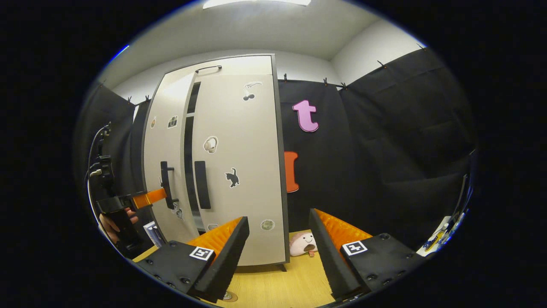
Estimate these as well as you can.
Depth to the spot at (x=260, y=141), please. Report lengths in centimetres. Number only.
42.8
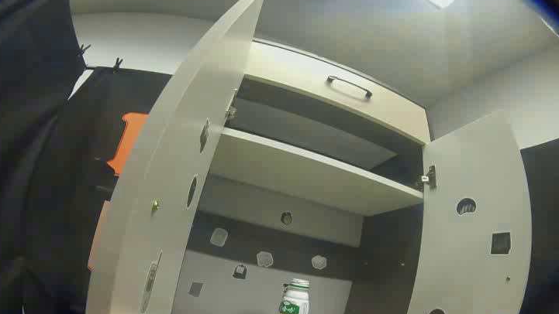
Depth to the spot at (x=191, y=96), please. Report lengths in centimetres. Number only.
17.4
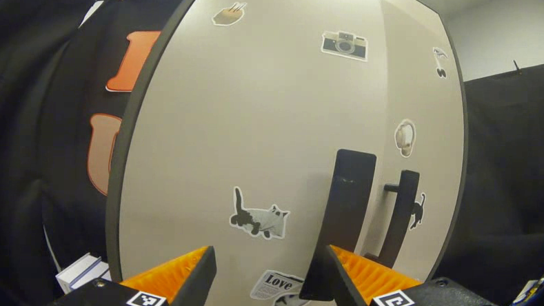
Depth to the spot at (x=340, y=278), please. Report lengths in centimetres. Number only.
10.3
